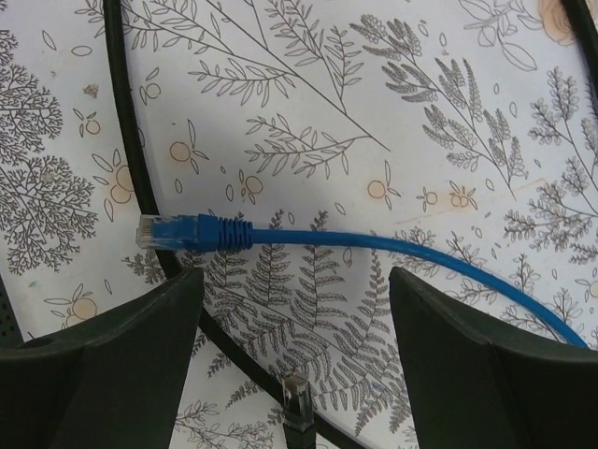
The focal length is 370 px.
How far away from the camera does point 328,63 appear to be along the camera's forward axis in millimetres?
158

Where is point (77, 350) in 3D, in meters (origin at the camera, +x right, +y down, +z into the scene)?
(-0.041, 0.022, 0.067)

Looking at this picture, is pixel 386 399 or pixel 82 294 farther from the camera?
pixel 386 399

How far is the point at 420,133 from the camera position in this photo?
16.8 cm

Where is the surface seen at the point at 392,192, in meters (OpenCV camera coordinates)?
(0.043, -0.017, 0.170)

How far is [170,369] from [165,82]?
0.11m

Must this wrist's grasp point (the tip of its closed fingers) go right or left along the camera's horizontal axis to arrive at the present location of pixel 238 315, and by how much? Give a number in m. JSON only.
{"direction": "left", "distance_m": 0.026}

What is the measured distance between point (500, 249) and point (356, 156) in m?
0.09

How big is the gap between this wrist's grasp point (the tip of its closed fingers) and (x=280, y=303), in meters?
0.03

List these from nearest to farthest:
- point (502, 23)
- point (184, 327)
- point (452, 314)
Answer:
point (452, 314) → point (184, 327) → point (502, 23)

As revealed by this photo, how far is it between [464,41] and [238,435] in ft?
0.70

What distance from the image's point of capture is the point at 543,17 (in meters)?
0.17

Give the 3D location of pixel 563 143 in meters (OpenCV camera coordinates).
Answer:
(0.130, -0.042, 0.179)

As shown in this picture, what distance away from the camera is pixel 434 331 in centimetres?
9.9

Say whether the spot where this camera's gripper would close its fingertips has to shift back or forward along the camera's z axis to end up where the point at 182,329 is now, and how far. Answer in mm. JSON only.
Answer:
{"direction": "back", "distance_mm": 27}

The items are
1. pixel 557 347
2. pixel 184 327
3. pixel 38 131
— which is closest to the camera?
pixel 557 347

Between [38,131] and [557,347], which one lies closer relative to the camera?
[557,347]

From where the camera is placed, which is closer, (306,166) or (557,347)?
(557,347)

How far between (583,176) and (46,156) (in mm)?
249

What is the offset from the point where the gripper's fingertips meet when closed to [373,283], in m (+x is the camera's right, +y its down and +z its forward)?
(0.037, 0.007, 0.025)

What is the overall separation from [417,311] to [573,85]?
0.15 meters

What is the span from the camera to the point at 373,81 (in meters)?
0.16

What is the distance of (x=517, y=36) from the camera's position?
16.9 centimetres

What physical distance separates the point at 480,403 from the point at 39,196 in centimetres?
16.9

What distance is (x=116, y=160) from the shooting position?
15.1 cm

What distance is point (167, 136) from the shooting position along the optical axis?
153 millimetres

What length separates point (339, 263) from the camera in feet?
0.56
